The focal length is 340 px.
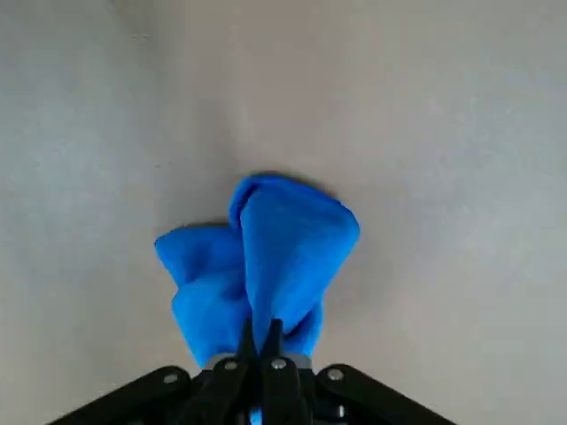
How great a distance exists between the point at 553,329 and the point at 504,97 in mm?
188

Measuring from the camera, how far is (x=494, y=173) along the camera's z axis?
0.751 ft

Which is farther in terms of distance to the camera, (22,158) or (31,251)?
(31,251)

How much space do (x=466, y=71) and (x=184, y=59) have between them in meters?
0.178

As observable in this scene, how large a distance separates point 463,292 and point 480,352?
2.47 inches

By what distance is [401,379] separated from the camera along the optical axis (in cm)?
30.2

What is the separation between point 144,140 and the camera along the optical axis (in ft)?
0.809

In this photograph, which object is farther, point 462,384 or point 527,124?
point 462,384

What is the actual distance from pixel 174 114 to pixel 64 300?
0.207 metres

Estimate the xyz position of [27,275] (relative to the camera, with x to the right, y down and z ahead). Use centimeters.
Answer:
(-23.1, 5.5, 30.4)

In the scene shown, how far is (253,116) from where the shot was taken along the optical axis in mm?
232

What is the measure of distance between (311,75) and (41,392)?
1.362ft

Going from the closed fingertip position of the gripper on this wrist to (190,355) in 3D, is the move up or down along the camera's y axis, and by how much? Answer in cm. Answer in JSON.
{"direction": "down", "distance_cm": 7.7}

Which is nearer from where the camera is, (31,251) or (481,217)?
(481,217)

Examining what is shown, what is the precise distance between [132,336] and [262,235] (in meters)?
0.213

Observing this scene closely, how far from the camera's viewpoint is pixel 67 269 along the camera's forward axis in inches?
11.69

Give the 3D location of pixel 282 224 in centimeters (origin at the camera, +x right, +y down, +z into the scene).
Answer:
(-0.1, 0.6, 19.5)

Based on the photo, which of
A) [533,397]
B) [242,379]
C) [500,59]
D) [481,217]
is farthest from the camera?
[533,397]

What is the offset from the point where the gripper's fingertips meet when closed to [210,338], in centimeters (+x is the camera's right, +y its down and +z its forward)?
(-3.2, 1.3, 2.9)

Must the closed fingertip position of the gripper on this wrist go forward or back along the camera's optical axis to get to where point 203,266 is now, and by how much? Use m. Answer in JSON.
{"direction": "forward", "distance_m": 0.079}

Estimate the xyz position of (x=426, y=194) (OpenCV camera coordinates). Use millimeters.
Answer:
(99, -14, 239)

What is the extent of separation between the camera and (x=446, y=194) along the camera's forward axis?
23.7 cm

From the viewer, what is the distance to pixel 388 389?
0.096 metres

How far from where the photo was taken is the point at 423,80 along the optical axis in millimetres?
213

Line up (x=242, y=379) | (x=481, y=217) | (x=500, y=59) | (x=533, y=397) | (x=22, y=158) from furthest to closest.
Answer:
(x=533, y=397) → (x=22, y=158) → (x=481, y=217) → (x=500, y=59) → (x=242, y=379)

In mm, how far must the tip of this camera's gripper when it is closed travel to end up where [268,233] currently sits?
54

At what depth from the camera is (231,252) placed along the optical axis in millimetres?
234
